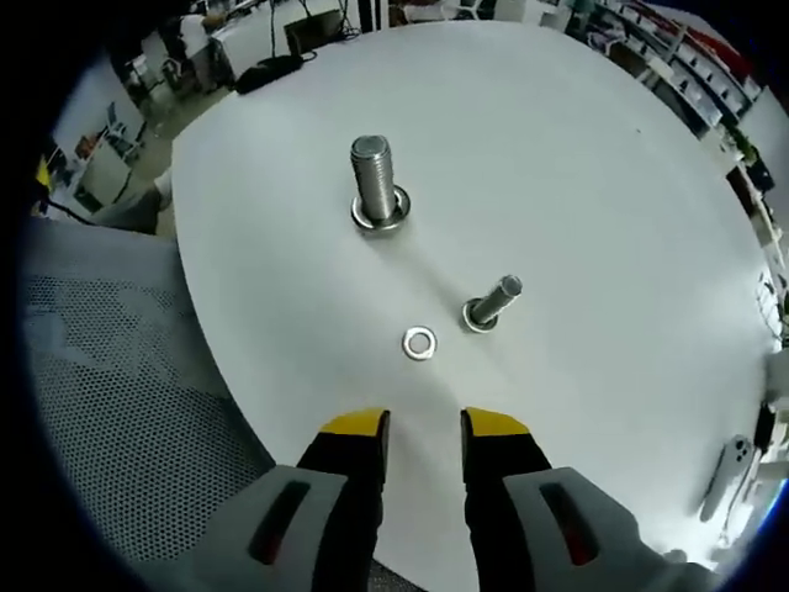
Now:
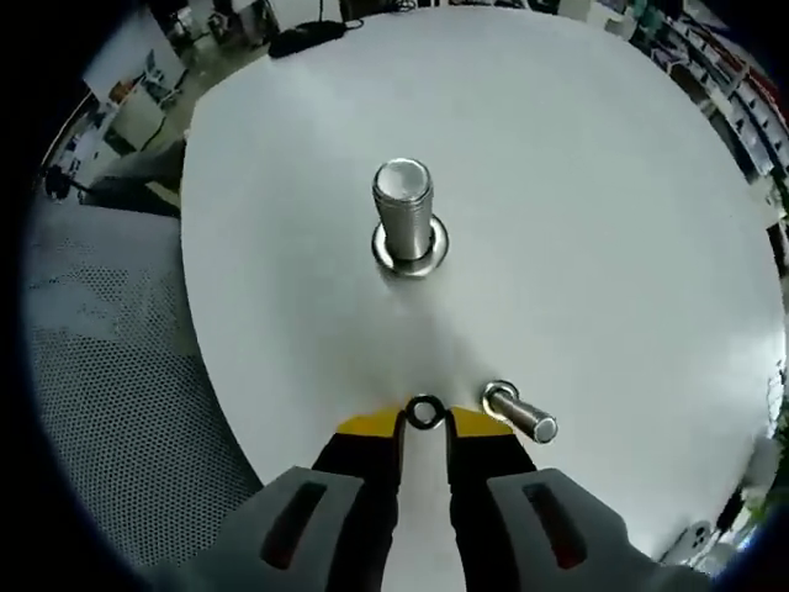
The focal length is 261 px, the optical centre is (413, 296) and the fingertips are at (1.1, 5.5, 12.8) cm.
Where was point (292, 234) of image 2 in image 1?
[280, 223]
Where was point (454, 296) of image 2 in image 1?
[422, 242]
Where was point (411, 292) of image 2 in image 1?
[386, 246]
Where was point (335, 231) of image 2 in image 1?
[317, 213]
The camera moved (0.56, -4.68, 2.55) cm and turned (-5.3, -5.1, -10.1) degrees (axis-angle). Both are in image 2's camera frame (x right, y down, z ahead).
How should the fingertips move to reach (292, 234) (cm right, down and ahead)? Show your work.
In image 1: (280, 223)
Lens distortion: too large to triangulate
Depth ≈ 14.5 cm
Right of the camera ≈ -7.4 cm
Down from the camera ≈ -3.8 cm
Offset = (right, down, depth) - fingertips = (-7.4, -3.8, 14.5) - (1.1, 5.5, 12.8) = (-8.5, -9.3, 1.7) cm
Between the fingers? no
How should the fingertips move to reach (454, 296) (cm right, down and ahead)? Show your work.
In image 1: (422, 242)
Lens distortion: small
Corrected for the turn = (422, 242) rotated by (5.3, 5.1, 10.1) degrees = (458, 220)
Disparity in y = 220 - 296 = -76 px
Pixels from centre = 220 - 296 = -76 px
Depth = (focal length * move down - pixels from centre * move ahead) / disparity = (261 * (-4.68) - (-76) * 2.55) / (-76) = (-1221.48 - (-193.8)) / (-76) = -1027.68 / (-76) = 13.5 cm
Right of the camera = (x - centre x) * depth / focal length = (454 - 413) * 13.5 / 261 = 2.1 cm
Down from the camera = (y - centre y) * depth / focal length = (296 - 296) * 13.5 / 261 = 0.0 cm
Offset = (right, down, depth) - fingertips = (2.1, 0.0, 13.5) - (1.1, 5.5, 12.8) = (1.0, -5.5, 0.7) cm
Between the fingers? no
